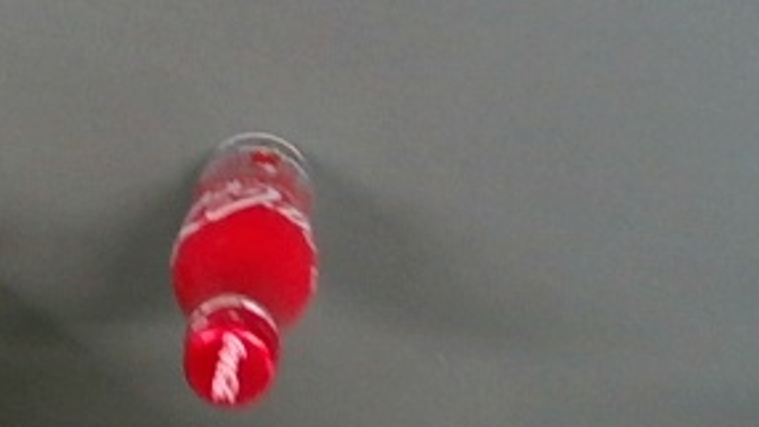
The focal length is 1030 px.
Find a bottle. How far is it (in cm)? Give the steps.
Location: (242, 266)
Edges: (174, 275), (317, 264)
Size in pixels = √((317 − 174)² + (275 − 264)²) = 143 px
Actual size ≈ 5.0 cm
Distance from the camera = focal length × actual size ÷ size in pixels = 1030 × 5.0 ÷ 143 = 36.0 cm
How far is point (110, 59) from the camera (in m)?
0.450
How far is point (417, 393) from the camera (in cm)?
49.9
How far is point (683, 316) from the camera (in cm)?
48.1
